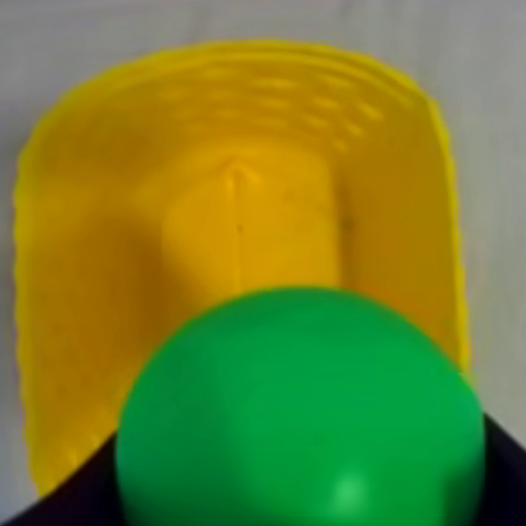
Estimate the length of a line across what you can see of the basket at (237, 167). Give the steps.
Actual span ≈ 19.3 cm
Opposite edges: (15, 298), (451, 169)
Apparent span = sqrt((451 - 15)^2 + (298 - 169)^2) = 455 px
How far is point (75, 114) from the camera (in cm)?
26.2
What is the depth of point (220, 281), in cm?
37.5
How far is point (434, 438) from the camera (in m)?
0.10
